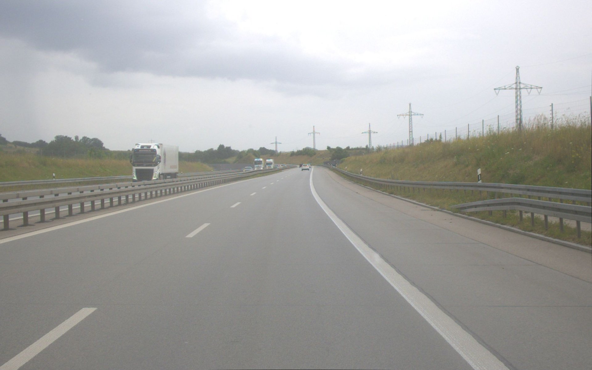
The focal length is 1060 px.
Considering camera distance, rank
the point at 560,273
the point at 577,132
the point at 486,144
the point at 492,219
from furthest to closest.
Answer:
the point at 486,144 > the point at 577,132 > the point at 492,219 > the point at 560,273

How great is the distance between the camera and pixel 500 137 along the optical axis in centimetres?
5240

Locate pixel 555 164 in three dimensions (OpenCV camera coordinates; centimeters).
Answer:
(998, -64, 4030)

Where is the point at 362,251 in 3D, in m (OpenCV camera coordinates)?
(1.23, 1.27, 19.14)

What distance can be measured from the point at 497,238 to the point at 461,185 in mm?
22851

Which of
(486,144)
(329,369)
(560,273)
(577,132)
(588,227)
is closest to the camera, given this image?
(329,369)

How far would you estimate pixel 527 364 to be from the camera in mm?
8311

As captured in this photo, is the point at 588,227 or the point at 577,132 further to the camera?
the point at 577,132

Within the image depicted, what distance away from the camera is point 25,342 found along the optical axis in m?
9.16

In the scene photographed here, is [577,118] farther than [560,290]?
Yes

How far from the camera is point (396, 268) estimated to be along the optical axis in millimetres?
16207

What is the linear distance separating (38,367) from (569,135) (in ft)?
117

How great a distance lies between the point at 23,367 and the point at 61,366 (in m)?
0.28

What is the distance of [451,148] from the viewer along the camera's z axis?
6588cm

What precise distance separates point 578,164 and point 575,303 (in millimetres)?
27114

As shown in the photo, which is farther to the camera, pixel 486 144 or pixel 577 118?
pixel 486 144

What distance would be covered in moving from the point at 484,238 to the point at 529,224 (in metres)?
3.00

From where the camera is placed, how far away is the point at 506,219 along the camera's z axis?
92.6 ft

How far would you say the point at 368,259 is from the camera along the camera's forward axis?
17.8m

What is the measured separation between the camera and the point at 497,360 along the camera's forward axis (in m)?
8.43

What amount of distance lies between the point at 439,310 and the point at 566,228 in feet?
42.6

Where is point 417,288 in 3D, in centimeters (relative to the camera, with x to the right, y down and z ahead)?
(158, 136, 1346)

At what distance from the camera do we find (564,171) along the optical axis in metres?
38.9
